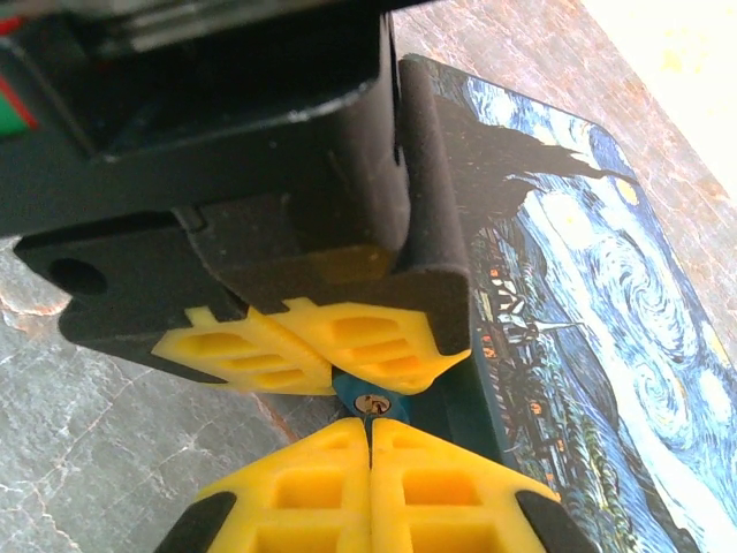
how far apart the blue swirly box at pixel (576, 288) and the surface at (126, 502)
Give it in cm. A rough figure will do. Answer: 15 cm
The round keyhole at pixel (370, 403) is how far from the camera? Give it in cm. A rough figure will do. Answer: 10 cm
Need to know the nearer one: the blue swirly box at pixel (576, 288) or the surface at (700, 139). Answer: The blue swirly box at pixel (576, 288)
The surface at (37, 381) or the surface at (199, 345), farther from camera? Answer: The surface at (37, 381)
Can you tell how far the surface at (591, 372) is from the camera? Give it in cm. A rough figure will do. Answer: 13 cm
